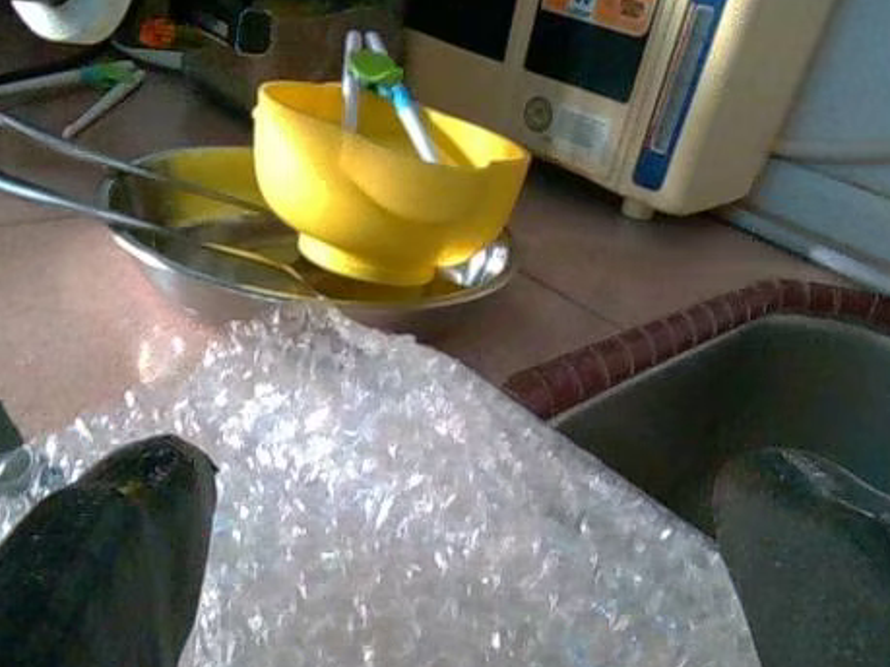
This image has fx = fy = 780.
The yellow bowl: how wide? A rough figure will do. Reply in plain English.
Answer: The estimated width of the yellow bowl is 4 in.
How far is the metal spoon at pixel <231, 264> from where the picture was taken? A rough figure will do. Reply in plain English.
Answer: The metal spoon at pixel <231, 264> has a depth from the camera of 12 in.
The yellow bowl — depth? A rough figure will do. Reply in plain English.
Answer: Seen from the camera, the yellow bowl lies at a depth of 11 in.
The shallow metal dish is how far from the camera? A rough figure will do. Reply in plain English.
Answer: The camera is separated from the shallow metal dish by 10 in.
